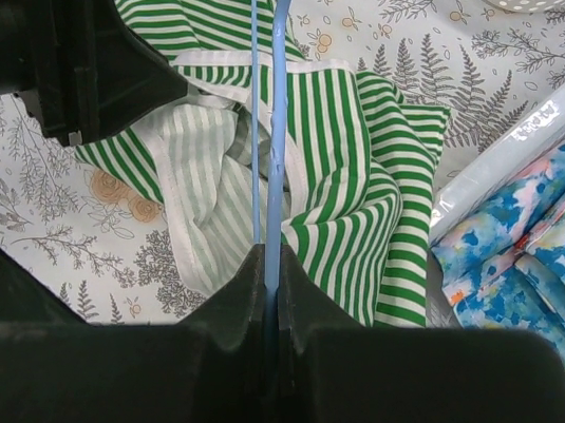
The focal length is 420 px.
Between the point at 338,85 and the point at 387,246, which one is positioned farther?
the point at 338,85

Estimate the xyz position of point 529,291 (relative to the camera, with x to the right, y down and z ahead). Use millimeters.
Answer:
(167, 54, 282)

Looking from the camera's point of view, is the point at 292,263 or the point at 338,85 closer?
the point at 292,263

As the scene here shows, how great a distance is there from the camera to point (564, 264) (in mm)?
245

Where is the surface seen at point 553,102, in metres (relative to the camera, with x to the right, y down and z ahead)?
(0.150, -0.060, 0.228)

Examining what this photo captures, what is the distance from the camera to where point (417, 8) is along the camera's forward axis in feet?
1.127

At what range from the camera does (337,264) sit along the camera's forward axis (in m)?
0.216

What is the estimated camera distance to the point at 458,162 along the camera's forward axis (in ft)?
1.092

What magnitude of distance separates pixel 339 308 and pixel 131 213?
318mm

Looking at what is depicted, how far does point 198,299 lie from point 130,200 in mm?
107

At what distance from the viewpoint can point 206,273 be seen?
0.236m

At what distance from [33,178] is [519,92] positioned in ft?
1.423

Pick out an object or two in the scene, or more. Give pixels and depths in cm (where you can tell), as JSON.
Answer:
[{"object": "blue floral cloth", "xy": [530, 218], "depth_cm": 26.6}, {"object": "hanger", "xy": [279, 154]}]

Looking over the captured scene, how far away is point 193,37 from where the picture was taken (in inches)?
13.72

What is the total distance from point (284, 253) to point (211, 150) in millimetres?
166

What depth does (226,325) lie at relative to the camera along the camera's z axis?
0.078 meters

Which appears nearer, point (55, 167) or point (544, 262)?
point (544, 262)

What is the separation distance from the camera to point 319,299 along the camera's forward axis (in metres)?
0.094
